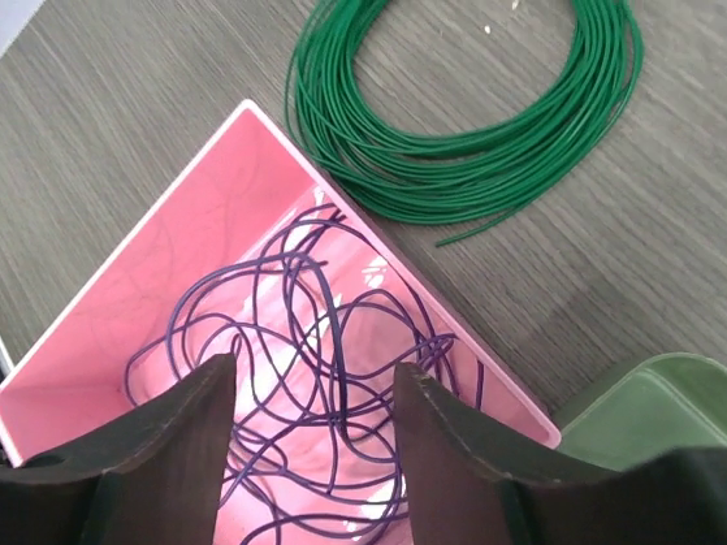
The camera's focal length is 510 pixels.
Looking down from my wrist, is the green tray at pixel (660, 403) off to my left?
nope
